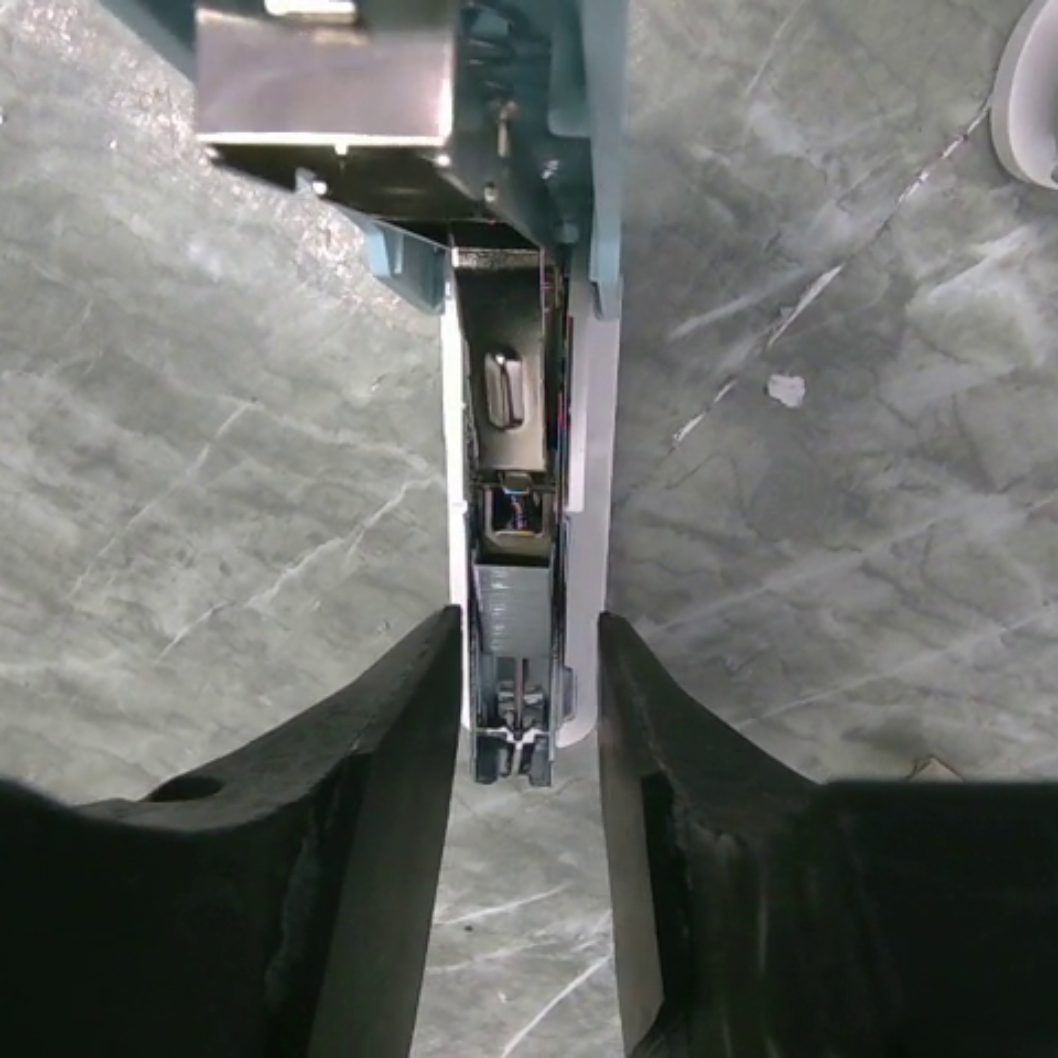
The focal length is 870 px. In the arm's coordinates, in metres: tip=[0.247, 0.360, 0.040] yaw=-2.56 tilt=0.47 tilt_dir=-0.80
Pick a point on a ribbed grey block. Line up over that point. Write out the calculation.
Ribbed grey block: at (512, 594)
Where the gripper would land: (524, 632)
Gap right in the picture ≈ -0.001 m
Gap up in the picture ≈ 0.009 m
Picture right, in the arm's axes = (cos(yaw), sin(yaw)) = (cos(-2.56), sin(-2.56)) = (-0.836, -0.549)
Picture up, in the arm's axes = (-sin(yaw), cos(yaw)) = (0.549, -0.836)
Move = gap right * picture right + gap up * picture up = -0.001 * (-0.836, -0.549) + 0.009 * (0.549, -0.836) = (0.006, -0.007) m
New position = tip + move = (0.247, 0.360) + (0.006, -0.007) = (0.253, 0.353) m
Distance to move = sqrt(0.006^2 + (-0.007)^2) = 0.009 m
Lined up already (within 0.02 m)? 0.009 < 0.02, so yes
